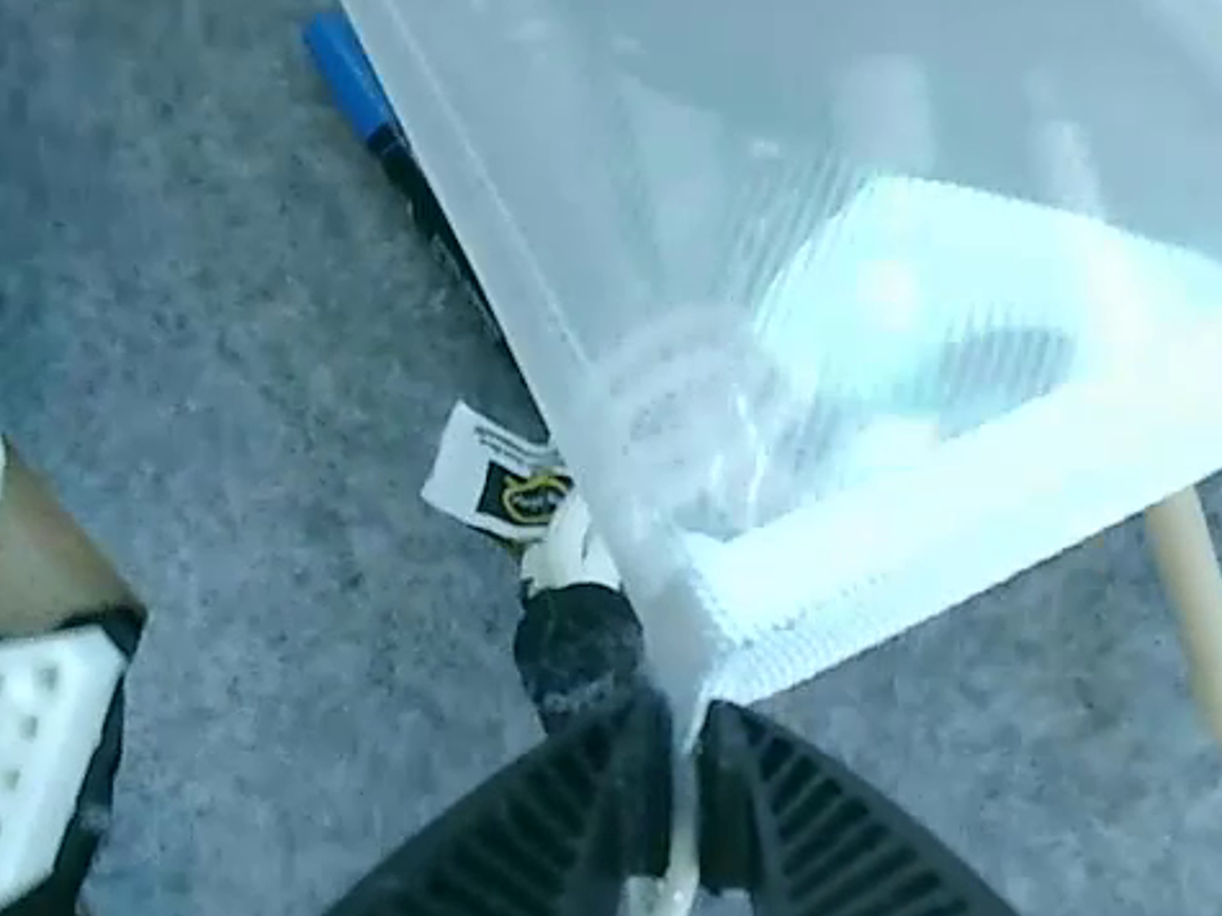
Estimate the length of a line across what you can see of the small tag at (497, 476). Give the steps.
Real size ≈ 2.0 cm
Endpoints: (473, 525), (518, 435)
Size in pixels = √((518 - 473)² + (525 - 435)²) = 101 px
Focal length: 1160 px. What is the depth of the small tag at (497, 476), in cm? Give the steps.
Depth = focal length × real size / size in pixels = 1160 × 2.0 / 101 = 23.0 cm
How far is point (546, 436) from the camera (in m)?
0.238
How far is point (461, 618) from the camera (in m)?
0.239
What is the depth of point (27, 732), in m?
0.218
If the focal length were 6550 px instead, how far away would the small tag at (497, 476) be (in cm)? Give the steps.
Depth = focal length × real size / size in pixels = 6550 × 2.0 / 101 = 129.7 cm
